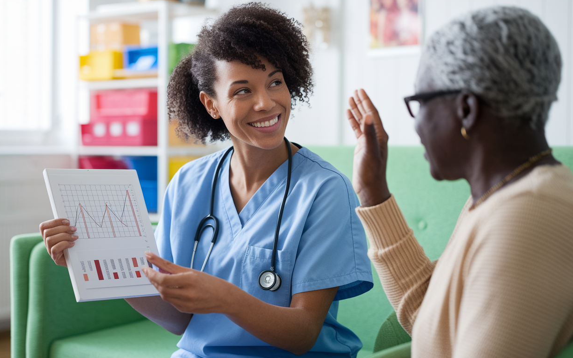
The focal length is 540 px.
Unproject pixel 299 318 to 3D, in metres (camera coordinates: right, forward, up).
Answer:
(0.03, 1.05, -0.28)

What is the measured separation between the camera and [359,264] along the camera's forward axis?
3.71 feet

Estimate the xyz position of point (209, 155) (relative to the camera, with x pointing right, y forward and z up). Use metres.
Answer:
(-0.21, 1.49, 0.07)

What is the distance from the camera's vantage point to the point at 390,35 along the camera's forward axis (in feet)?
9.47

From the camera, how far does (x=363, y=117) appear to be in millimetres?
879

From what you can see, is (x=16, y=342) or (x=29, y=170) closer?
(x=16, y=342)

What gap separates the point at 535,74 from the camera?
2.09 ft

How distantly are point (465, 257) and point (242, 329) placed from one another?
0.61 metres

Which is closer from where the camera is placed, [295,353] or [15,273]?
[295,353]

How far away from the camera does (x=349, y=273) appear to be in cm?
111

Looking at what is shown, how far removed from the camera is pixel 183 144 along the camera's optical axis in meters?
3.00

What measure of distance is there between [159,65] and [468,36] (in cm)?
243

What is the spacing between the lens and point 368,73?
2.99m

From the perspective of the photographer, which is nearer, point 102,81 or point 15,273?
point 15,273

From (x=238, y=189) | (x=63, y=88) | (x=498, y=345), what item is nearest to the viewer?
(x=498, y=345)

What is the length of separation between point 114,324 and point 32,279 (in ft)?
1.01

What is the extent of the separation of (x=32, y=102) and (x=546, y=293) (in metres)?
3.39

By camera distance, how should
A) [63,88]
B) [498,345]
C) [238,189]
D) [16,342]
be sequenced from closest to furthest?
1. [498,345]
2. [238,189]
3. [16,342]
4. [63,88]

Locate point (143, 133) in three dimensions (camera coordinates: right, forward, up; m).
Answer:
(-0.79, 2.95, 0.25)

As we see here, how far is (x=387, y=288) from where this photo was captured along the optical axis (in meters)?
0.88

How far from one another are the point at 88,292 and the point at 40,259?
0.60 meters

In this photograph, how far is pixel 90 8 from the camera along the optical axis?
3329 mm

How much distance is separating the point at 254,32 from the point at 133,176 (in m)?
0.44
